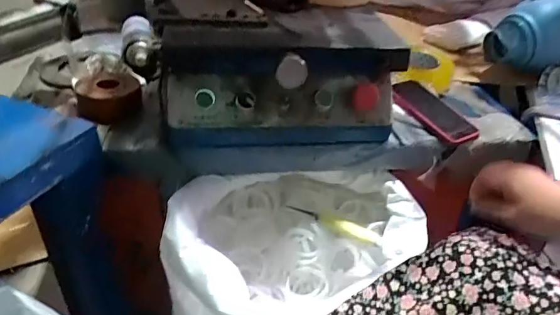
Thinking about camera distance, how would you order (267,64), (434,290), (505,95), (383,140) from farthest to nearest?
(505,95)
(383,140)
(267,64)
(434,290)

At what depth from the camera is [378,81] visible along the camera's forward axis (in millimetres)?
669

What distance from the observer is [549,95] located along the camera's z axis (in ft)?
2.691

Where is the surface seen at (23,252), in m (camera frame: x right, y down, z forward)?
(-0.670, 0.249, 1.143)

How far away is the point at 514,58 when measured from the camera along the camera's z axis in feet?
2.704

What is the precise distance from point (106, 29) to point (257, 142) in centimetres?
62.9

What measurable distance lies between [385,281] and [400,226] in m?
0.184

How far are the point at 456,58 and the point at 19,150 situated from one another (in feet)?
2.787

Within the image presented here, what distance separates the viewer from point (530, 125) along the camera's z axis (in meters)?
0.759

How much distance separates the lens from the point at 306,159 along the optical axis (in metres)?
0.687

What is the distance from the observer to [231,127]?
2.128ft

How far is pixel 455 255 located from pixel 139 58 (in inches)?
25.03

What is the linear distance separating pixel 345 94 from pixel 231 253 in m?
0.300

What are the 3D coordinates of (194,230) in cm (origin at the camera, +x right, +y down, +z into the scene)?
(-11.4, 9.8, 58.4)

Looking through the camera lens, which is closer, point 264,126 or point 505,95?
point 264,126

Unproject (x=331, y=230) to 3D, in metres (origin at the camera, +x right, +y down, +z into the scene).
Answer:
(0.084, 0.120, 0.716)

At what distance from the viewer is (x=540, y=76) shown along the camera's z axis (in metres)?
0.847

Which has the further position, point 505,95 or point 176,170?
point 505,95

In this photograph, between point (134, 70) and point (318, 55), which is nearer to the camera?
point (318, 55)

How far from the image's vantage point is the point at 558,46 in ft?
2.680

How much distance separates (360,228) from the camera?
712mm

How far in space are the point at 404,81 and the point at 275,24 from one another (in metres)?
0.276

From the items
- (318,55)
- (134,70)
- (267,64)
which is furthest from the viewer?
(134,70)
